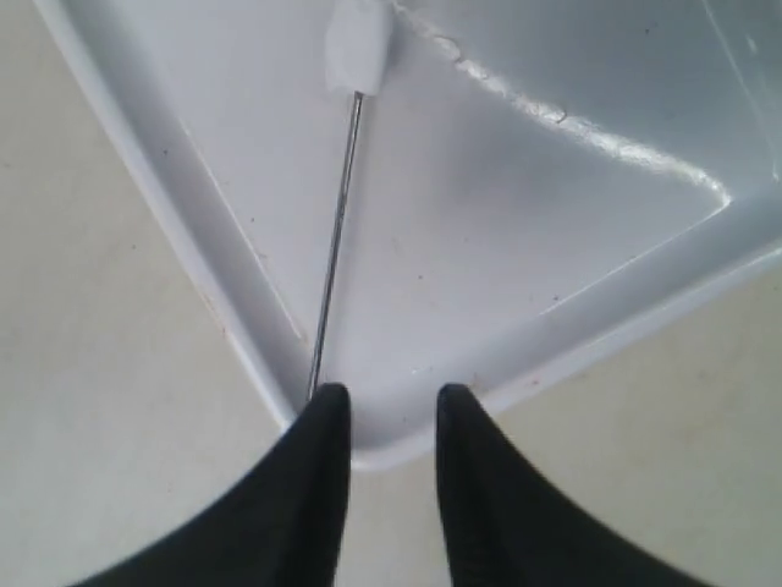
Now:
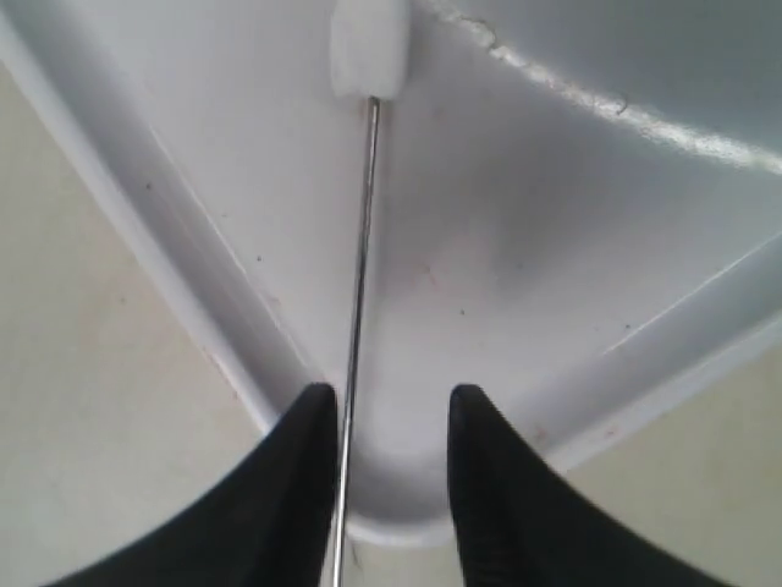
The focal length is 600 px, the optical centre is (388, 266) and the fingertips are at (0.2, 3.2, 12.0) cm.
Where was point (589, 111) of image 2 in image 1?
[534, 119]
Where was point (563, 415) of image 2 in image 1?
[498, 366]
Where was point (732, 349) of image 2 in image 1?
[641, 320]
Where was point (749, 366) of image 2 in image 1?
[656, 337]
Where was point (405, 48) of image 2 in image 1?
[386, 54]
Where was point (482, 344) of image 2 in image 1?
[434, 306]
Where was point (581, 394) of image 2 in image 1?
[513, 350]
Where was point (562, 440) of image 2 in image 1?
[495, 386]
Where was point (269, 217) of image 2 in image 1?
[265, 186]
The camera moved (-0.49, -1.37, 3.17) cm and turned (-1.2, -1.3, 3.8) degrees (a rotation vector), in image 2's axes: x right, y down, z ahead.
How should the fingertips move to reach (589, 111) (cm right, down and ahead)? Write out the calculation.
In image 1: (534, 119)
Lens distortion: small
With the camera's turn undone = (534, 119) rotated by (1.2, 1.3, -3.8) degrees = (539, 95)
Disparity in x = 539 - 589 = -50 px
Pixels from centre = 539 - 388 = 151 px
Depth = (focal length * move right - pixels from centre * move ahead) / disparity = (600 * (-0.49) - 151 * 3.17) / (-50) = (-294 - 478.67) / (-50) = -772.67 / (-50) = 15.5 cm
Right of the camera = (x - centre x) * depth / focal length = (589 - 388) * 15.5 / 600 = 5.2 cm
Down from the camera = (y - centre y) * depth / focal length = (111 - 266) * 15.5 / 600 = -4.0 cm
Offset = (right, down, depth) - fingertips = (5.2, -4.0, 15.5) - (0.2, 3.2, 12.0) = (5.0, -7.2, 3.5) cm
Between the fingers? no
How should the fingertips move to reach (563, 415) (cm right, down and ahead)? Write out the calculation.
In image 1: (498, 366)
Lens distortion: small
With the camera's turn undone = (498, 366) rotated by (1.2, 1.3, -3.8) degrees = (518, 346)
Disparity in y = 346 - 415 = -69 px
Pixels from centre = 346 - 266 = 80 px
Depth = (focal length * move down - pixels from centre * move ahead) / disparity = (600 * (-1.37) - 80 * 3.17) / (-69) = (-822 - 253.6) / (-69) = -1075.6 / (-69) = 15.6 cm
Right of the camera = (x - centre x) * depth / focal length = (563 - 388) * 15.6 / 600 = 4.5 cm
Down from the camera = (y - centre y) * depth / focal length = (415 - 266) * 15.6 / 600 = 3.9 cm
Offset = (right, down, depth) - fingertips = (4.5, 3.9, 15.6) - (0.2, 3.2, 12.0) = (4.3, 0.7, 3.6) cm
Between the fingers? no
